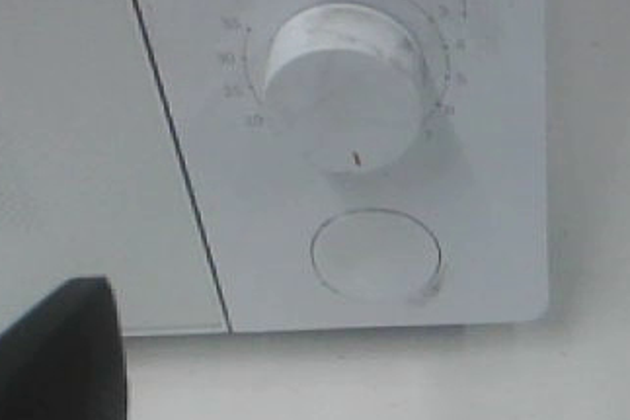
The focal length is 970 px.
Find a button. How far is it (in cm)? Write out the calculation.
Position in the image: (377, 252)
Edge pixels: (311, 255), (439, 255)
Size in pixels = 439 − 311 = 128 px
Physical size ≈ 3.5 cm
Depth = focal length × physical size / size in pixels = 970 × 3.5 / 128 = 26.5 cm
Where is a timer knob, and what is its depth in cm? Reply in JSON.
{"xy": [344, 81], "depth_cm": 21.2}
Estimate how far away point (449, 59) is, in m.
0.227
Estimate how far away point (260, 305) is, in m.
0.281
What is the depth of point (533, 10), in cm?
21.9
